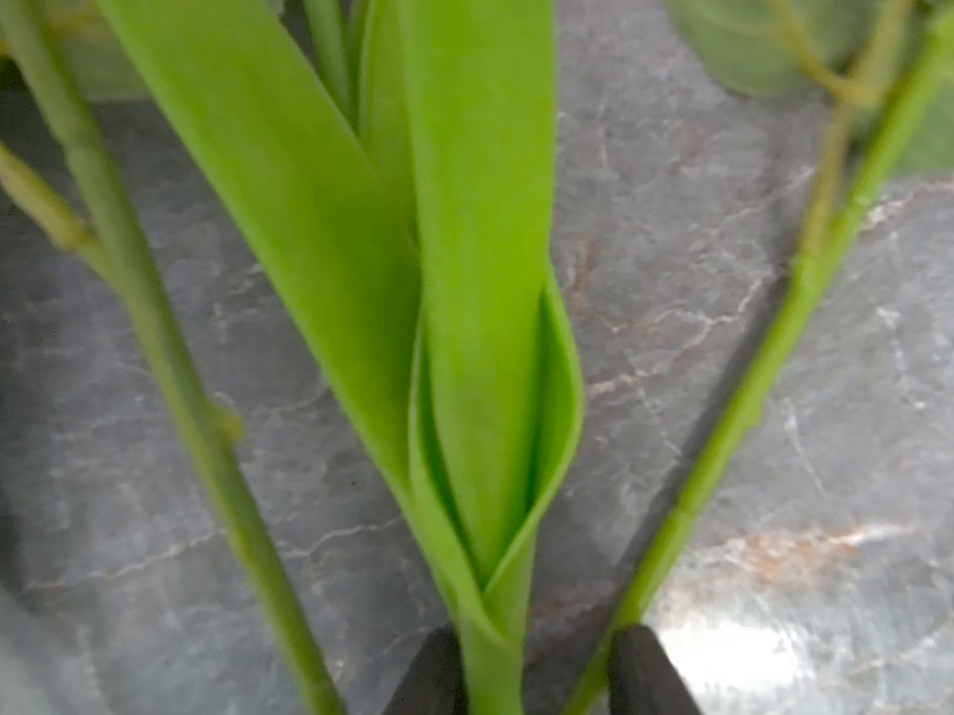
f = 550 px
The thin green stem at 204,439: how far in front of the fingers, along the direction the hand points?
~13 millimeters.

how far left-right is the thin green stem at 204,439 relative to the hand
Left: 55 millimeters.

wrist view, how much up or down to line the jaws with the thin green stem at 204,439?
Up: 33 millimeters.

